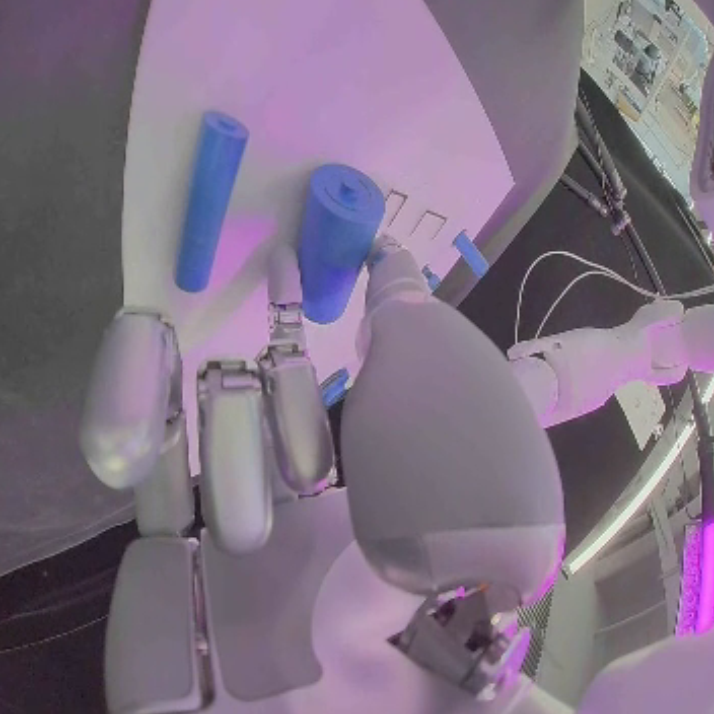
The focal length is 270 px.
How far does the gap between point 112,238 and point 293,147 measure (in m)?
0.07

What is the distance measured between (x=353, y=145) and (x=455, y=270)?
1.193 ft

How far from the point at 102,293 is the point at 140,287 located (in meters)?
0.02

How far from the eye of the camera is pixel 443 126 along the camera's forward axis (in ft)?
0.43

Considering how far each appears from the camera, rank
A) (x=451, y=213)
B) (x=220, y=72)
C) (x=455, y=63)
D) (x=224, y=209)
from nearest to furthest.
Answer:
(x=220, y=72)
(x=224, y=209)
(x=455, y=63)
(x=451, y=213)

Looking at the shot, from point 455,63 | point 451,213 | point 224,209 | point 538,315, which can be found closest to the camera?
point 224,209

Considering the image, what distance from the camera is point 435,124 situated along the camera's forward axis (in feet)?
0.41

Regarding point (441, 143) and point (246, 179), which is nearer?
point (246, 179)

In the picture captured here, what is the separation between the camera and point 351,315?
0.25 meters

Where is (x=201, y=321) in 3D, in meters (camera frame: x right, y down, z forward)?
(-0.077, -0.013, 0.122)

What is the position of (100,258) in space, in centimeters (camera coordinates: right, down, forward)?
(-8.8, -2.6, 6.5)

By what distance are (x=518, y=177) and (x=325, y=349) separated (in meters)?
0.31

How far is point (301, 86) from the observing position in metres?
0.07

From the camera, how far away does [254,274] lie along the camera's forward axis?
125mm

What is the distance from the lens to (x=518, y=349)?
38.7 centimetres

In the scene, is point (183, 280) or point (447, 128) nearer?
point (183, 280)

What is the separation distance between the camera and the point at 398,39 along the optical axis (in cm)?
7.5

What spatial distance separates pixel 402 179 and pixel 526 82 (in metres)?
0.14

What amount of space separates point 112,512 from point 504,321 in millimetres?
914

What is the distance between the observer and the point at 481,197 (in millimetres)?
253

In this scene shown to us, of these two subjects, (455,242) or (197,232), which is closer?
(197,232)

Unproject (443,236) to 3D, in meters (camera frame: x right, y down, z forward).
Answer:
(0.084, -0.092, 0.247)

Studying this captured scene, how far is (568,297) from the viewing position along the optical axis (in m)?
0.64
